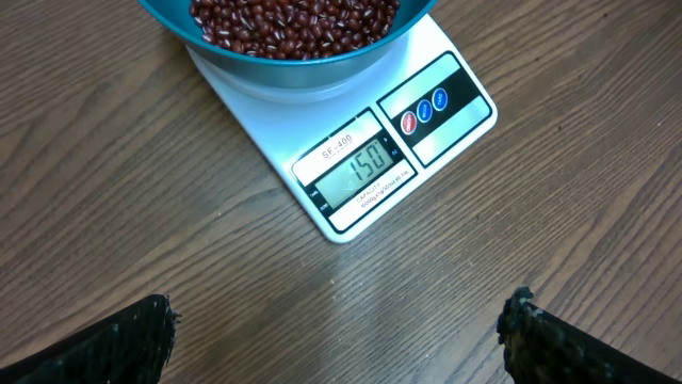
From the lens, the surface at (x=577, y=211) is about 25.6 centimeters away.
The image puts the surface at (x=338, y=32) at a depth of 20.4 centimeters.
The Euclidean distance from the surface at (x=557, y=92) to the surface at (x=517, y=80) measures 3.4 centimeters.
The depth at the surface at (x=647, y=99) is 27.7 centimeters.
